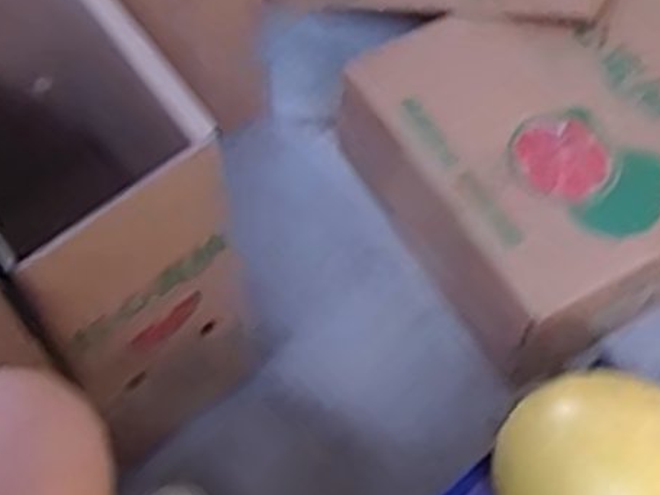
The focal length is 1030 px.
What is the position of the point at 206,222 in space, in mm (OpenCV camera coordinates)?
(-86, -18, 716)

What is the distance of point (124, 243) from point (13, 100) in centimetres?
37.8

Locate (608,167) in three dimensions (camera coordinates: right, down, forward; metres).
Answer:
(0.251, -0.073, 0.939)

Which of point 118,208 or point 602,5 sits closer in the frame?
point 118,208

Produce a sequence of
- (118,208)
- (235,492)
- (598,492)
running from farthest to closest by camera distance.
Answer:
1. (235,492)
2. (598,492)
3. (118,208)

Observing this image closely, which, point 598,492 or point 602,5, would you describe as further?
point 602,5

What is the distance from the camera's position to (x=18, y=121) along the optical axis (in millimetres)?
994

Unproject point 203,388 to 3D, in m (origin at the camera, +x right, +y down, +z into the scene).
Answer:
(-0.111, 0.121, 0.915)

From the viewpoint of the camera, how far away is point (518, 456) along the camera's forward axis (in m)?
0.761

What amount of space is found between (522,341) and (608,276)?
91mm

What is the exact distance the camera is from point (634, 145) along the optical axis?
953 millimetres

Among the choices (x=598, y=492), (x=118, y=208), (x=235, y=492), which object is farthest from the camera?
(x=235, y=492)

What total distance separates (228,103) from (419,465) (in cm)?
39.7

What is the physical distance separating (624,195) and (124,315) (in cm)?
45.9

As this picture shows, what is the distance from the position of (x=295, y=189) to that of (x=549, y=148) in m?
0.293

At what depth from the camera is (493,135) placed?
94.5 cm

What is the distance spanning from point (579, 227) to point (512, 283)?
0.083 metres

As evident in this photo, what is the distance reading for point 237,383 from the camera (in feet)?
3.205

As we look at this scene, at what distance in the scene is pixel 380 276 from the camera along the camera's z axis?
1041mm

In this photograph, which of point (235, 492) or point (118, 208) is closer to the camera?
point (118, 208)

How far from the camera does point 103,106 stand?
3.407ft

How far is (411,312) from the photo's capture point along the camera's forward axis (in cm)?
101.7

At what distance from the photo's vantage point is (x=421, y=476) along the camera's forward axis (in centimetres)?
92.3
